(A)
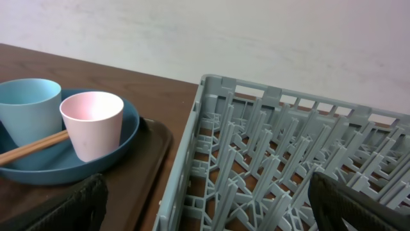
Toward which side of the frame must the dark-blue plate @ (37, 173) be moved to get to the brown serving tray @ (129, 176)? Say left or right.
Right

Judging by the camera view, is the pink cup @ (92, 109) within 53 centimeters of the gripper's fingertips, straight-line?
Yep

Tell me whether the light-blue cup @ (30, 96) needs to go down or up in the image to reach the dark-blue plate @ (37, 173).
Down

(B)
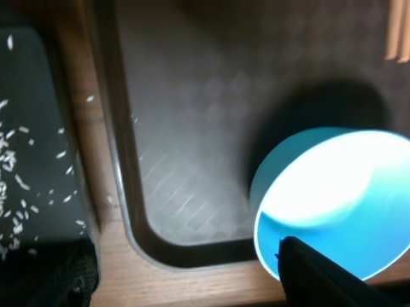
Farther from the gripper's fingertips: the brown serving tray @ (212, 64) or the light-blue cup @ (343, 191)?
The light-blue cup

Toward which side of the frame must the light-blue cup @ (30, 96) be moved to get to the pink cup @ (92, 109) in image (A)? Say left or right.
Right

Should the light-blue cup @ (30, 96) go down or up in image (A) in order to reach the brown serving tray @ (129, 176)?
Down

